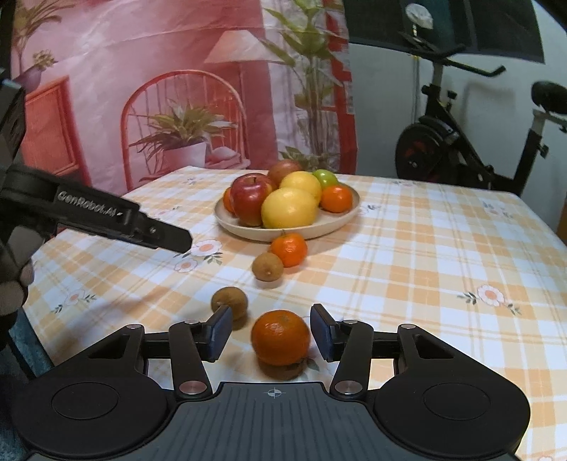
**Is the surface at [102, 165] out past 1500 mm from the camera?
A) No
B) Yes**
A)

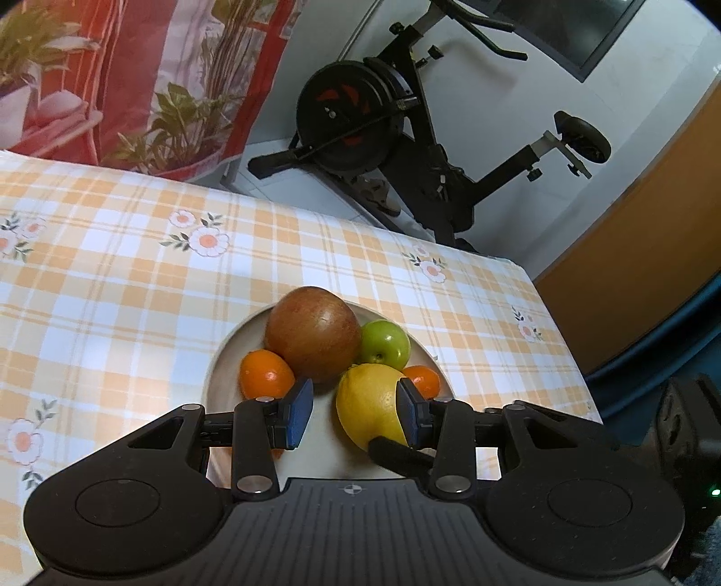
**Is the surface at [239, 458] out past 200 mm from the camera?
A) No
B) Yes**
A)

